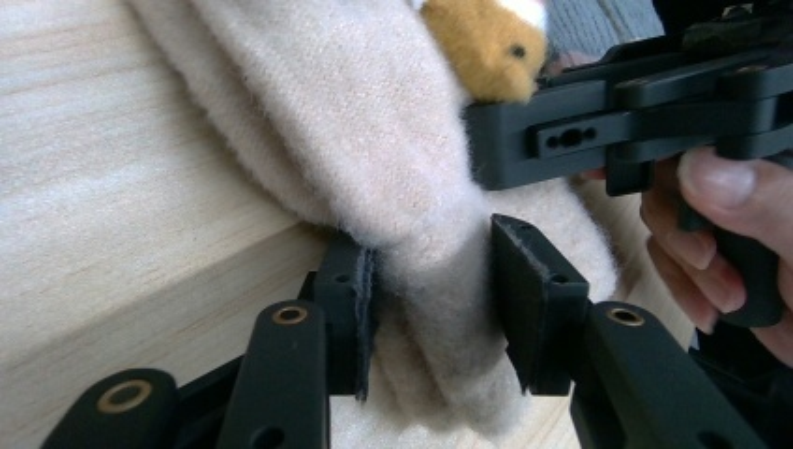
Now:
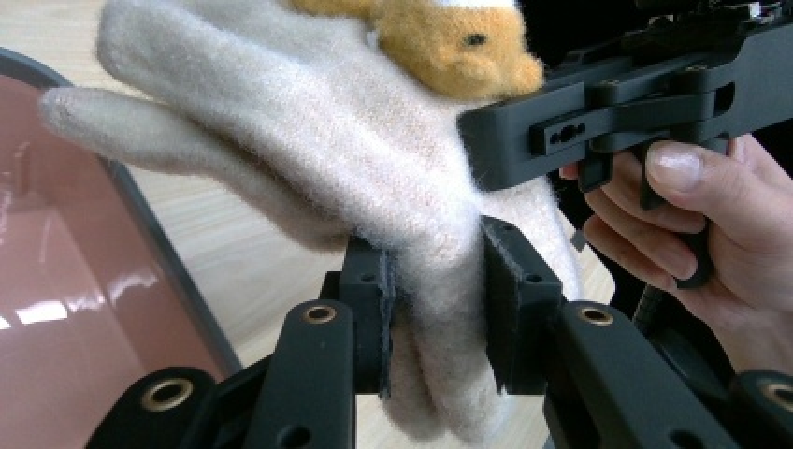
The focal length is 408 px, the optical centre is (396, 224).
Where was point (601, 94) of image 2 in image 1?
moved
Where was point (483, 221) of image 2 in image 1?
moved
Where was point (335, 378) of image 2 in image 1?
on the gripper
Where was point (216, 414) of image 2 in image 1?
on the gripper
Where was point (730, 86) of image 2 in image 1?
moved
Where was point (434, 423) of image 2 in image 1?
moved
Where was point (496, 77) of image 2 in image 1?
moved
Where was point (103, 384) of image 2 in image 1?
out of view
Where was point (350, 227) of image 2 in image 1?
moved
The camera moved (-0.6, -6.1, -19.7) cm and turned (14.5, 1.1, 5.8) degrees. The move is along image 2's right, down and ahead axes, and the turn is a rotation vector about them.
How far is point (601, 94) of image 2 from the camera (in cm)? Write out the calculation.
Match in image 1: it moved, so can't triangulate
Estimated depth ~ 12.0 cm
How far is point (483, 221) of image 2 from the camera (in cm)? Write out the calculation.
Match in image 1: it moved, so can't triangulate
Estimated depth ~ 9.6 cm
